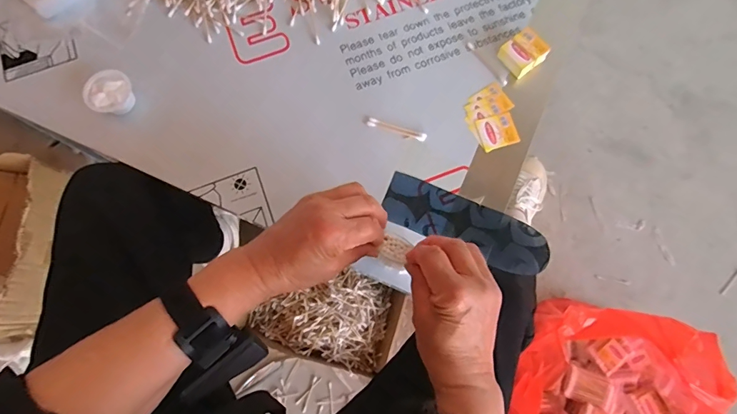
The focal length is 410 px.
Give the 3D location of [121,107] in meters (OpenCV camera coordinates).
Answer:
(-0.293, -0.118, 0.486)

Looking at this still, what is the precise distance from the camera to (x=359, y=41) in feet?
1.71

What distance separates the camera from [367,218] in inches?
13.61

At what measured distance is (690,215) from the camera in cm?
90.7

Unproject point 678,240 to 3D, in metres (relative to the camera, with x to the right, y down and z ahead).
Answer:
(0.678, 0.074, 0.897)

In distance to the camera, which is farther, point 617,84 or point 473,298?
point 617,84

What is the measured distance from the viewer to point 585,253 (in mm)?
902

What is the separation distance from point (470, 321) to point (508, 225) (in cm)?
18.7

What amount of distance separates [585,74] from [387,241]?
0.85 meters

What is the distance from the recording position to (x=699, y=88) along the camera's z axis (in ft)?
3.23

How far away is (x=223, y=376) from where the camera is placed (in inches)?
13.37

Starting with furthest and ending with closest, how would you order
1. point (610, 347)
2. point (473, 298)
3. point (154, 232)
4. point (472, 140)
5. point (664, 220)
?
point (664, 220)
point (610, 347)
point (154, 232)
point (472, 140)
point (473, 298)

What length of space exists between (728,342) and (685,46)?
69.3 cm

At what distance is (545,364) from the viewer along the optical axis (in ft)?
2.20

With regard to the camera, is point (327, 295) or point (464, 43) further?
point (327, 295)

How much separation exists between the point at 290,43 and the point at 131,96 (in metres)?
0.20

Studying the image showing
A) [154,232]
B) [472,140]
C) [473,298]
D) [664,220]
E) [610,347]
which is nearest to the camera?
[473,298]

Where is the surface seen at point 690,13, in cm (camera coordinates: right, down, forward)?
(80.0, -47.9, 101.6)

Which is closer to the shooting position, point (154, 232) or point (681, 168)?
point (154, 232)

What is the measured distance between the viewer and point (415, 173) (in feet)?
1.57

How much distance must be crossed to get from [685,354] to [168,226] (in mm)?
681

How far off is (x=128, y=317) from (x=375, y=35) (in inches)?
16.46

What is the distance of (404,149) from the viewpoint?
487 millimetres
